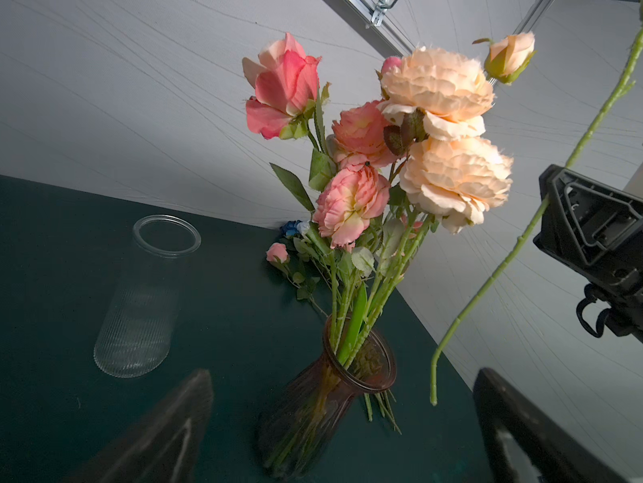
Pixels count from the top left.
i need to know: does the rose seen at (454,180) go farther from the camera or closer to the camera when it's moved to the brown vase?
Farther.
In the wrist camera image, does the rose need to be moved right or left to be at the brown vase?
Left.
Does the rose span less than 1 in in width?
No.
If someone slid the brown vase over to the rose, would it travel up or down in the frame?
Up.
